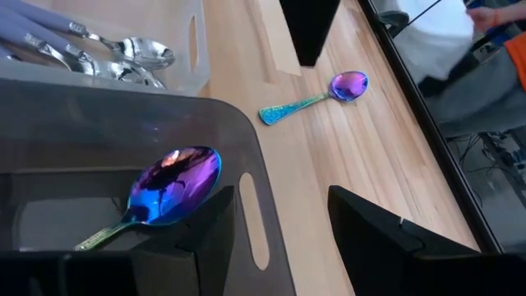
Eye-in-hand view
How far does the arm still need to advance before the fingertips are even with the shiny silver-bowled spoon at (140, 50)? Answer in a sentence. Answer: In the pointing direction, the distance still to close between the jaws and the shiny silver-bowled spoon at (140, 50) is 15.4 centimeters.
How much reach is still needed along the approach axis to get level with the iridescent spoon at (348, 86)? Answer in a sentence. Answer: The gripper's remaining advance to be level with the iridescent spoon at (348, 86) is 27.8 centimeters.
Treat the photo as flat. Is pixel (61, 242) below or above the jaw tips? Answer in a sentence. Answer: Pixel (61, 242) appears below the jaw tips in the photo.
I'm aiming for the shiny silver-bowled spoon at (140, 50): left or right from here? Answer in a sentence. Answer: To grasp the shiny silver-bowled spoon at (140, 50), the jaws have to slide left.
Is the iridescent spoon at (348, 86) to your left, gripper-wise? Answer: No
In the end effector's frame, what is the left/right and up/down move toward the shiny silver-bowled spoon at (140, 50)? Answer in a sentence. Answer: To center the shiny silver-bowled spoon at (140, 50) on the tool axis, the gripper moves 11.8 centimeters to the left and 5.5 centimeters up.
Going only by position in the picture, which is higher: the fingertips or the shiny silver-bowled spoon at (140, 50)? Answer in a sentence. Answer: The shiny silver-bowled spoon at (140, 50) is higher in the picture.
